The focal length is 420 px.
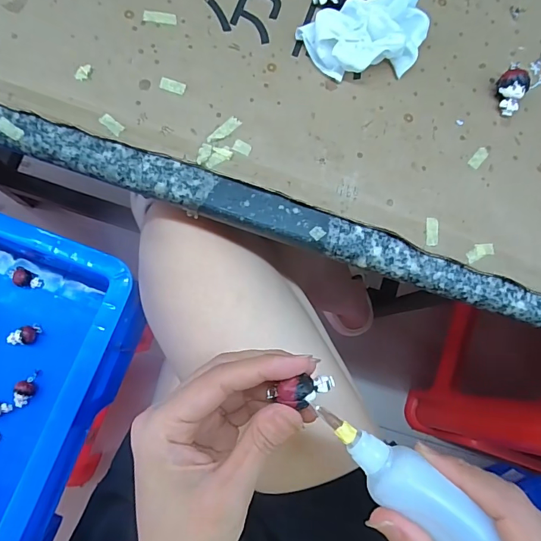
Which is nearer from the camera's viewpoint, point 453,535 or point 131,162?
point 453,535

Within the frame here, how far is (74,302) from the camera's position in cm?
49.5

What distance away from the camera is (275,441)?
20.0cm

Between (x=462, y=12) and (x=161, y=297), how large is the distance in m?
0.31

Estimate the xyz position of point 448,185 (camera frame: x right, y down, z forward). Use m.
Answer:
(0.120, -0.057, 0.280)

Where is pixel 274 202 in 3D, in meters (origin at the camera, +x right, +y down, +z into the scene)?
(0.003, -0.045, 0.276)

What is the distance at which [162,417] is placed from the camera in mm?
195

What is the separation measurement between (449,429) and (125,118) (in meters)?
0.89

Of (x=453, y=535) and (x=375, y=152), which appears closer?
(x=453, y=535)

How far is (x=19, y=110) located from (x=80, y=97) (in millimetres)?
39

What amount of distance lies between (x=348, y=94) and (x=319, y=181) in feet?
0.22

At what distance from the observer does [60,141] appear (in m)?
0.27

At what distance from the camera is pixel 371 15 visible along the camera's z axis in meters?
0.28

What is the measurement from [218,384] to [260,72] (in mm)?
206

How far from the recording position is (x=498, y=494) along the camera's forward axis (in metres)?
0.18

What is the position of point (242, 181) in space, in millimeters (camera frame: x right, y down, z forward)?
(-18, -57, 272)

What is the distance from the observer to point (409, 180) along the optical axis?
0.28 meters

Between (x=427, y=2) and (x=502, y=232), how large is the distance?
0.18m

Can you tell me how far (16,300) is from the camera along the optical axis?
483 mm

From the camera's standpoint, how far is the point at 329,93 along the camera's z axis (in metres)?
0.28
